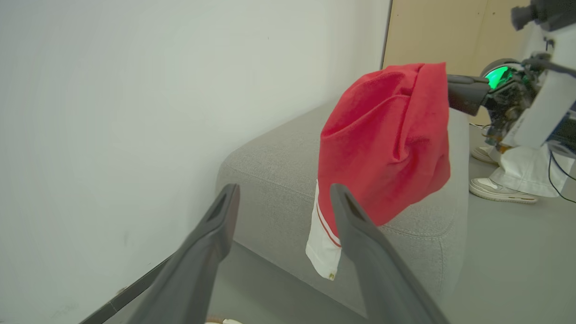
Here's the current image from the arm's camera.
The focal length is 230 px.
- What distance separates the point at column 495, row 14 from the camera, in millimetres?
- 1275 millimetres
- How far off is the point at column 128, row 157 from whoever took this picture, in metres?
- 0.495 metres
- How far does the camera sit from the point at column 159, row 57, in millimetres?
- 484 millimetres
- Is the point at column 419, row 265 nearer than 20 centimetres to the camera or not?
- no
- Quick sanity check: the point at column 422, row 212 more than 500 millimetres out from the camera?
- no
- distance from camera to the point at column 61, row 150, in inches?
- 15.6 inches
